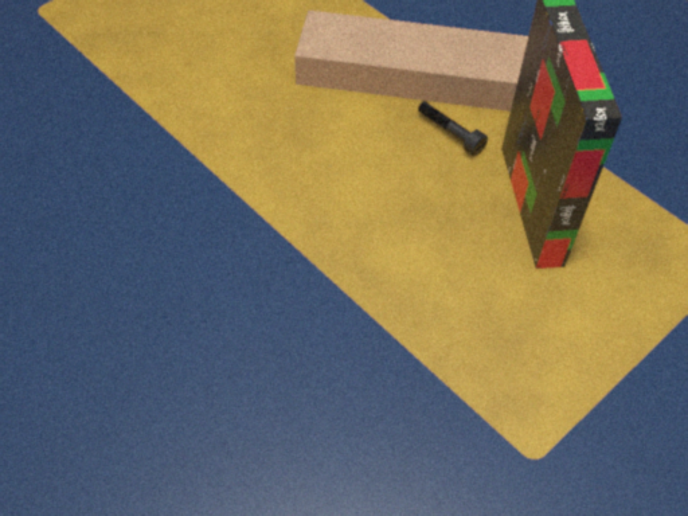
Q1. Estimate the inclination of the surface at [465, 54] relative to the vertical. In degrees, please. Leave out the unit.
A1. 90

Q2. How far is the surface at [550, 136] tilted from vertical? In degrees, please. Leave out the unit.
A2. 0

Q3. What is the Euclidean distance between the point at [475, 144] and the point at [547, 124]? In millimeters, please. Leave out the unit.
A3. 122

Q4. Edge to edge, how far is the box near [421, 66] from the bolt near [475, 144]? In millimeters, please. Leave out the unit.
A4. 15

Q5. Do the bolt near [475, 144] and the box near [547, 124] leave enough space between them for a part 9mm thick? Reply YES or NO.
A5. YES

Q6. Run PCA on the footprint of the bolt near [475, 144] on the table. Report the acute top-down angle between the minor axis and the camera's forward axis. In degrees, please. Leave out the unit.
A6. 45

